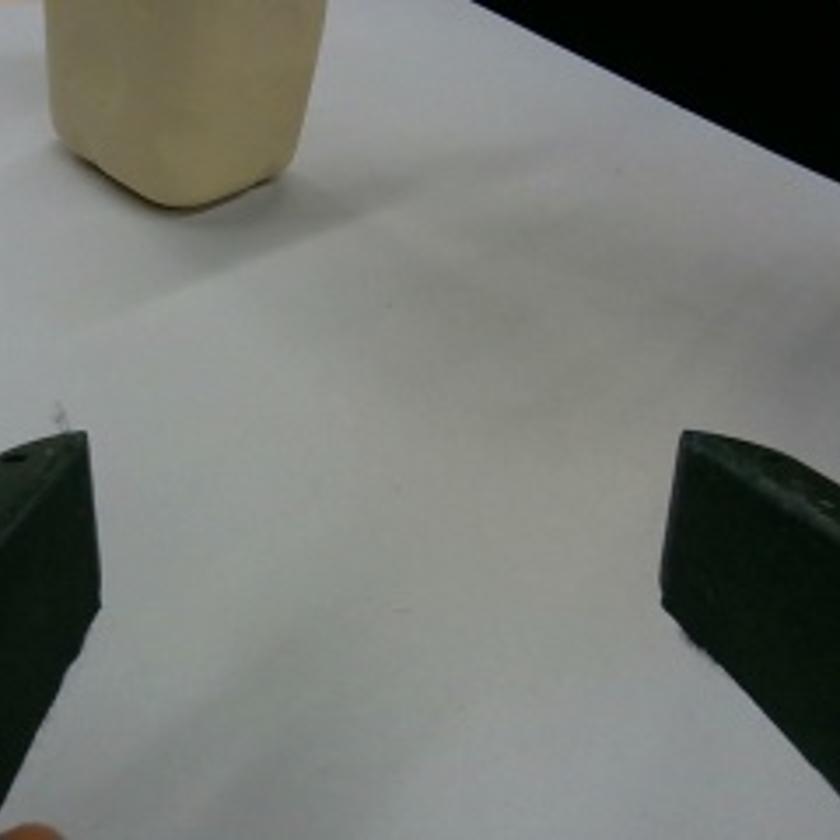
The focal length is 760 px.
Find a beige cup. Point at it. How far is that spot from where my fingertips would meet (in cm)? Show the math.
Where the fingertips would meet: pixel (386, 470), depth ≈ 11.4 cm
Beige cup: pixel (180, 75), depth ≈ 25.5 cm
Forward = object depth - fingertip depth = 25.5 - 11.4 = 14.1 cm
Right of the fingertips ≈ -5.7 cm
Down from the fingertips ≈ -12.4 cm
Distance = √(forward² + right² + down²) = √(14.1² + (-5.7)² + (-12.4)²) = 19.6 cm
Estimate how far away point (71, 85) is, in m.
0.28
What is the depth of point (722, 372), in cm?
30.8
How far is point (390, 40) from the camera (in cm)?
50.9
